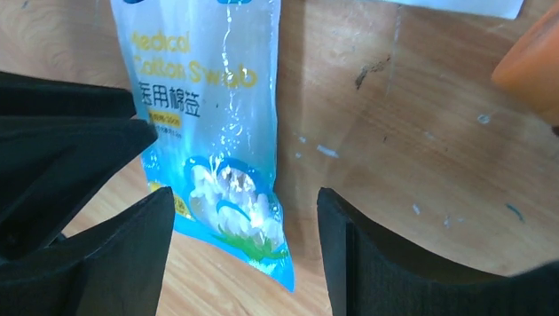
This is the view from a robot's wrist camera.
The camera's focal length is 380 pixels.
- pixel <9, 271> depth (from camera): 7.0 centimetres.
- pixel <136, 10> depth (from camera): 14.8 centimetres.
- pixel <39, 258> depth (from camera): 7.9 centimetres.
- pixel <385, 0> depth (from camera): 11.3 centimetres.
